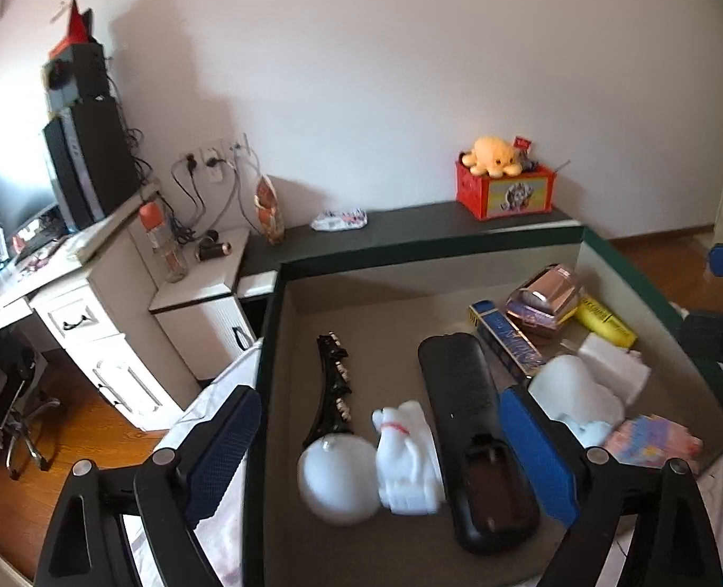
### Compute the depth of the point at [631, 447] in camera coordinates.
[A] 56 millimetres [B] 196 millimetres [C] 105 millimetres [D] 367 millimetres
[C] 105 millimetres

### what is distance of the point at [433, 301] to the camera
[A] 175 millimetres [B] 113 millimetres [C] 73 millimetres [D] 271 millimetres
[D] 271 millimetres

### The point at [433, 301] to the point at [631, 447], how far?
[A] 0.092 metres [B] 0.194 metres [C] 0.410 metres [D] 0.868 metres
[B] 0.194 metres

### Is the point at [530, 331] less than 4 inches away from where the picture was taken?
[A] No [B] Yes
[A] No

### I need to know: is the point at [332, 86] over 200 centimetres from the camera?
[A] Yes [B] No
[B] No

